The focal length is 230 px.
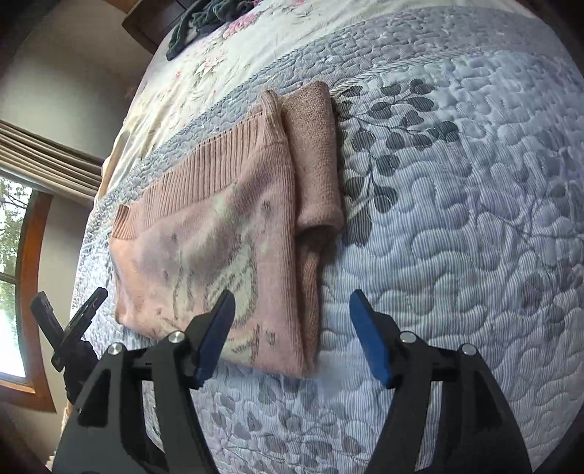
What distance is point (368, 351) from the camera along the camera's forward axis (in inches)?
3.29

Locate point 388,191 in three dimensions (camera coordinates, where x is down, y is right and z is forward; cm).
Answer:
(-3.4, 6.8, 14.5)

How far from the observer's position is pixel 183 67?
546 millimetres

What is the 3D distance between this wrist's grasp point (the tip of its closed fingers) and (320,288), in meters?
0.04

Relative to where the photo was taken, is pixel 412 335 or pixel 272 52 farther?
pixel 272 52

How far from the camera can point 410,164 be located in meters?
0.14

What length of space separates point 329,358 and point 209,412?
0.18 m

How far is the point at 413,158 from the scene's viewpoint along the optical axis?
13.8cm

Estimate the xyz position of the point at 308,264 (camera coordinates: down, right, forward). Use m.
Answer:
(0.019, 0.011, 0.160)

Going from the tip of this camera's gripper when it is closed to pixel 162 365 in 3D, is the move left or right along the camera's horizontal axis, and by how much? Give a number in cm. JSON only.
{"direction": "left", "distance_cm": 4.6}

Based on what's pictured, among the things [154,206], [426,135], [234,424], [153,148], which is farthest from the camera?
[153,148]

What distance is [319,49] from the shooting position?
238 millimetres

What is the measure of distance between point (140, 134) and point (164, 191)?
20.24 inches

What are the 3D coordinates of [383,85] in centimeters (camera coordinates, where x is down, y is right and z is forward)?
(-14.9, 8.8, 16.7)

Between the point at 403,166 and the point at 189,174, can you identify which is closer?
the point at 403,166

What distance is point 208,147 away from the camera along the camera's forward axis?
0.25 meters

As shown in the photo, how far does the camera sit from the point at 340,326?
141 millimetres

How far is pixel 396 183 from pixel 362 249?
5.2 centimetres

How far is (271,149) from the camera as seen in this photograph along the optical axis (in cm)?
17.5

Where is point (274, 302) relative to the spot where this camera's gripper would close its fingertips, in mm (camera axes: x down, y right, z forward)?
(12, -15, 36)

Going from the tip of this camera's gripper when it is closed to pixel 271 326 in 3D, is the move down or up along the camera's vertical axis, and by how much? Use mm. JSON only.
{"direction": "down", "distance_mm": 32}

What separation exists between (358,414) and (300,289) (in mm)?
103

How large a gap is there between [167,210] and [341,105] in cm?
25.5

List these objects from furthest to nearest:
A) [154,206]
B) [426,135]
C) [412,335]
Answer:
[154,206], [426,135], [412,335]

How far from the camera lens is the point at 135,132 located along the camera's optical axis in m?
0.61

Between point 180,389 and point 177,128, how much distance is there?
0.55m

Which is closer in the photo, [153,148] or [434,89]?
[434,89]
